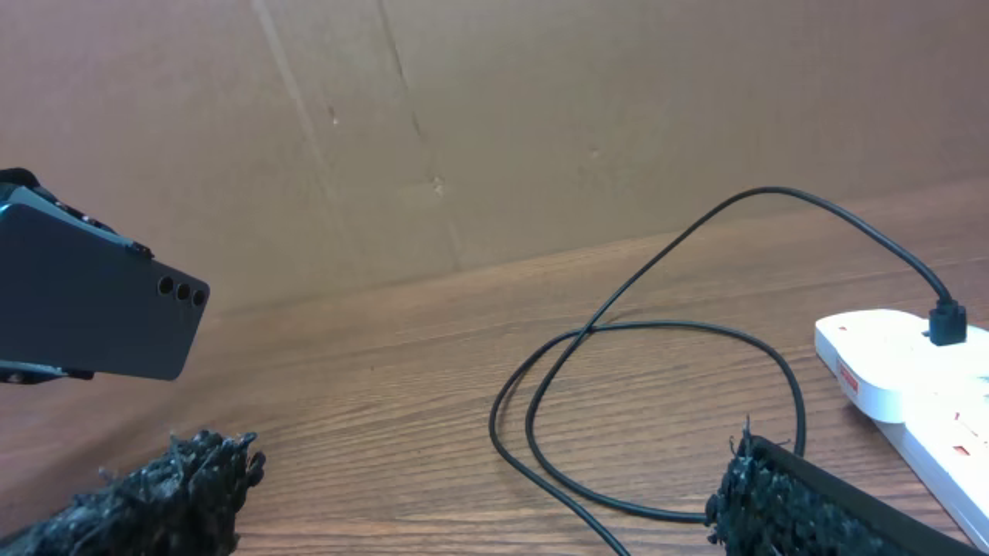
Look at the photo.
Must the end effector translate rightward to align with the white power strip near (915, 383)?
yes
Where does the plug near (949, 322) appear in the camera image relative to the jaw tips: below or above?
above
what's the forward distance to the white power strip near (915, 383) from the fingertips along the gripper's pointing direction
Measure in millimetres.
approximately 140 millimeters
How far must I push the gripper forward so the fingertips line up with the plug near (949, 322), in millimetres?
approximately 153 millimeters
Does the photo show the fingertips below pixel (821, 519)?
no
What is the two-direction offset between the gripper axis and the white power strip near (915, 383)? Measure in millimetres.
right 219 millimeters, down 86 millimeters
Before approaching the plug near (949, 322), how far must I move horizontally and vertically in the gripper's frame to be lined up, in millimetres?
right 236 millimeters, down 57 millimeters
